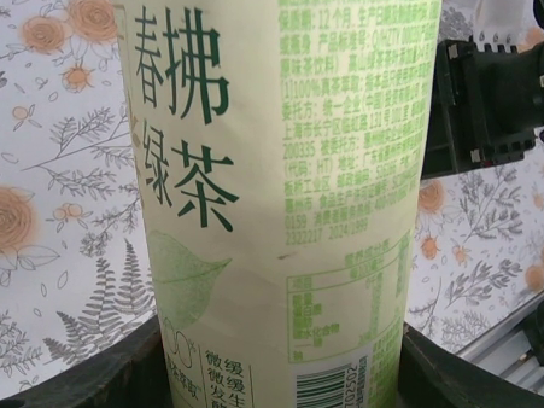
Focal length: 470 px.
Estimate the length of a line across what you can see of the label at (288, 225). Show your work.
Real size ≈ 4.8 cm
Endpoints: (145, 225), (413, 225)
Apparent size = 413 - 145 = 268 px
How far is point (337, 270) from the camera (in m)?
0.076
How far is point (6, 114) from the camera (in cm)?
32.5
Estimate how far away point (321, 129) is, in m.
0.064
